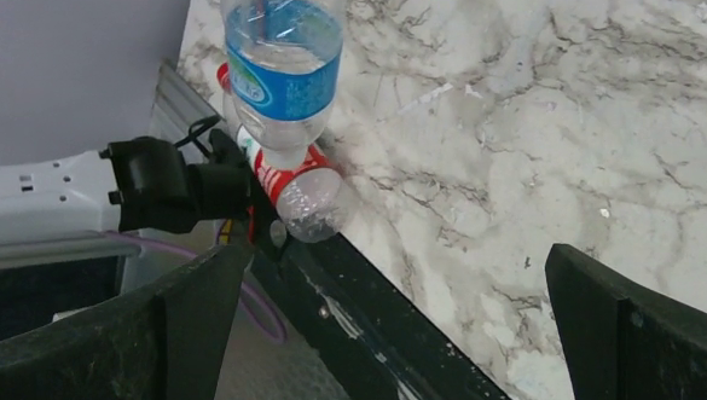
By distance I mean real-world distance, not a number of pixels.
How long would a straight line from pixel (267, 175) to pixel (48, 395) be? 40.5cm
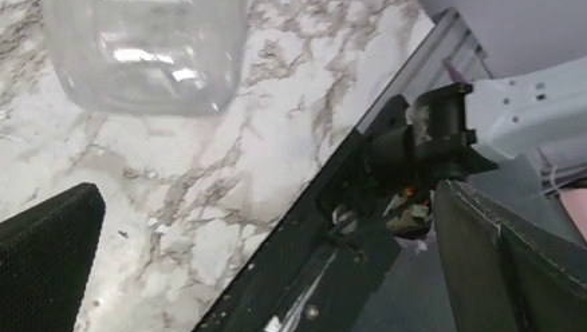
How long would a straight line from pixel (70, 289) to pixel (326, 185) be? 46.3cm
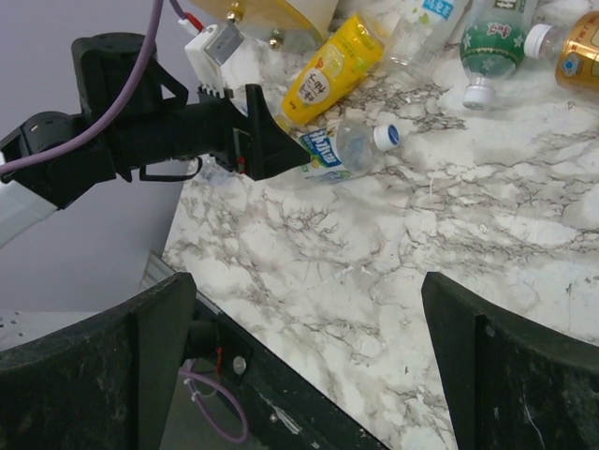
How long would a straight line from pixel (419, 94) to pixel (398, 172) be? 10.1cm
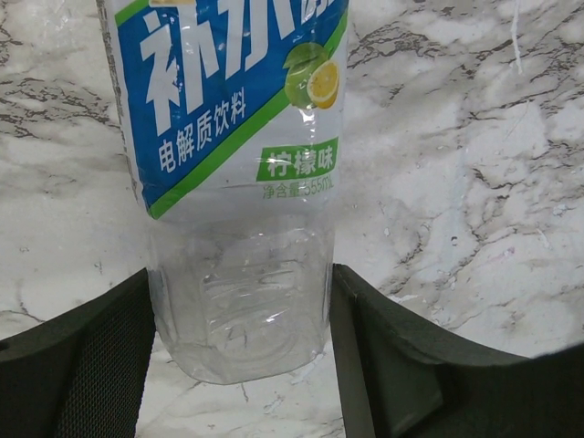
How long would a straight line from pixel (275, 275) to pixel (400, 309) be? 3.7cm
